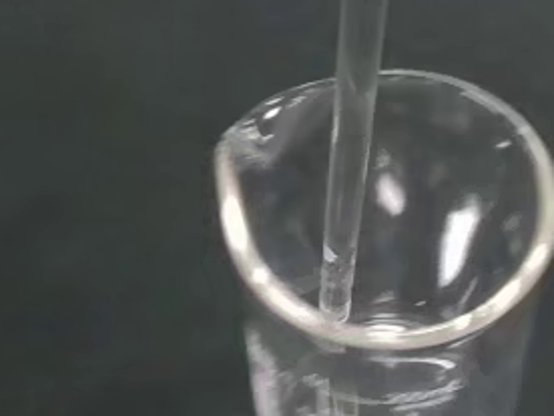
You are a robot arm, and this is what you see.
**Question:** Check whether the distance from the camera to the spot at (169, 13) exceeds 20 cm.
**Answer:** Yes.

**Question:** Which is closer: the spot at (414, 218), the spot at (5, 320)? Reply in plain English.
**Answer:** The nearer one is the spot at (414, 218).

**Question:** What is the distance between the spot at (414, 218) and the spot at (231, 97), measured point to point? Reply in plain English.
**Answer:** ~12.0 cm

